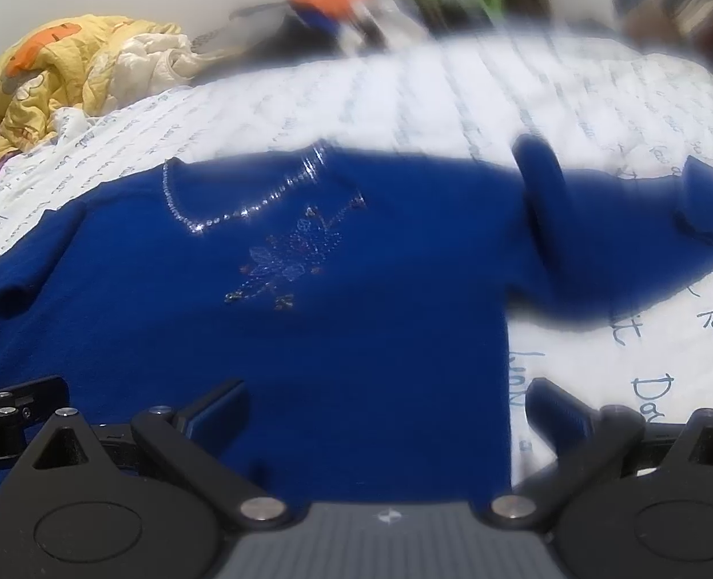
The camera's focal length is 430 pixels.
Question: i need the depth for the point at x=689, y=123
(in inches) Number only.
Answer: 15.1

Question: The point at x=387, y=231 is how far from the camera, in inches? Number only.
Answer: 10.9

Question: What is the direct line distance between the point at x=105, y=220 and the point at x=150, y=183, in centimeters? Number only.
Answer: 6.3

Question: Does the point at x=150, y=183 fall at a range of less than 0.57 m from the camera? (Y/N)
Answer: Y

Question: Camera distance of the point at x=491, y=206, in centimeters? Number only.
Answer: 27.6

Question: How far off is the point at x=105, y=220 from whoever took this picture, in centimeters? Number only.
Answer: 35.8

